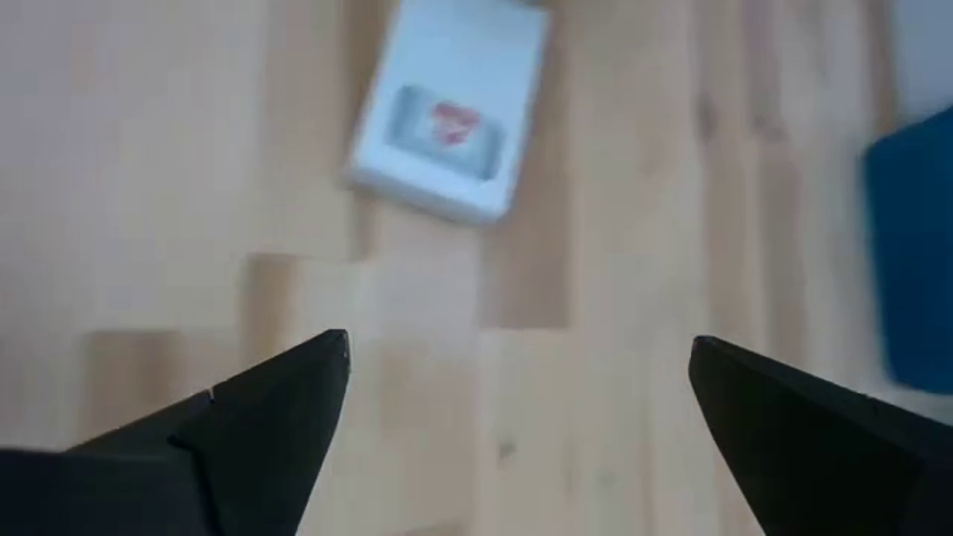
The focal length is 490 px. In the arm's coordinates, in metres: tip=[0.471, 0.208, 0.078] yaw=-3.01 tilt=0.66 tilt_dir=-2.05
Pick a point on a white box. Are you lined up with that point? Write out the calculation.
White box: at (438, 148)
Spot straight below the gripper: (415, 353)
Error right in the image ≈ 0.000 m
Error up in the image ≈ 0.073 m
Image right, in the arm's axes = (cos(yaw), sin(yaw)) = (cos(-3.01), sin(-3.01)) = (-0.991, -0.131)
Image up, in the arm's axes = (-sin(yaw), cos(yaw)) = (0.131, -0.991)
Move = error right × image right + error up × image up = 0.000 × (-0.991, -0.131) + 0.073 × (0.131, -0.991) = (0.010, -0.072) m
Target = tip + move = (0.471, 0.208) + (0.010, -0.072) = (0.481, 0.136) m
Distance to move = √(0.010² + (-0.072)²) = 0.073 m
Lined up (within 0.02 m)? 0.073 ≥ 0.02, so no
